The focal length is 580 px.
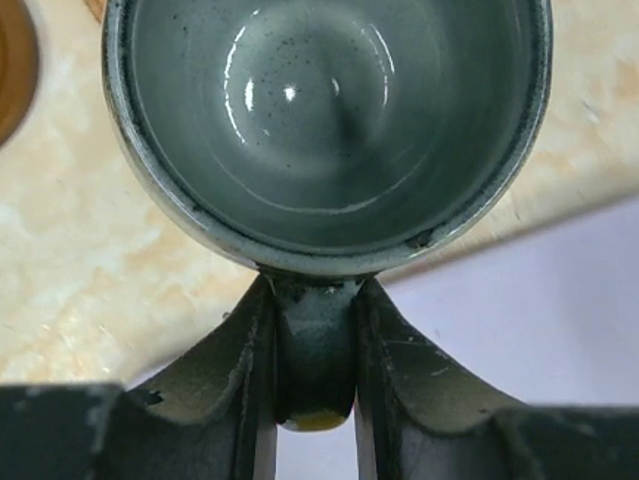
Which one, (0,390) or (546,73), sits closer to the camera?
(0,390)

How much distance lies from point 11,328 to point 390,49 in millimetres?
236

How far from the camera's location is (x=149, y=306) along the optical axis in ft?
0.901

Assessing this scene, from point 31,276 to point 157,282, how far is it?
0.197 feet

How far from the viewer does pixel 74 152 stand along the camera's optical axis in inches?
10.72

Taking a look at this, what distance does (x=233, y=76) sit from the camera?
12.0 centimetres

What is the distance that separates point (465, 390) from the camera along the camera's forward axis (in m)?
0.071

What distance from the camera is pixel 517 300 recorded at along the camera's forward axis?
0.276 metres

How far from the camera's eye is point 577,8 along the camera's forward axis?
27.6 cm

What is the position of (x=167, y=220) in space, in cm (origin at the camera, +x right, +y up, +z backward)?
(-7.2, 0.9, -27.4)

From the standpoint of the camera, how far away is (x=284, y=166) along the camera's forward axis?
4.80 inches

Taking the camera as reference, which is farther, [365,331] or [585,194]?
[585,194]

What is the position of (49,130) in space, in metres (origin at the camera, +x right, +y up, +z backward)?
(-0.129, 0.052, -0.272)

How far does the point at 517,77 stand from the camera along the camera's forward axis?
10.7cm

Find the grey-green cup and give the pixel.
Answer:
[325,50]

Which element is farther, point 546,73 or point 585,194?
point 585,194

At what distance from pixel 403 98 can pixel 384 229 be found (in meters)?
0.033
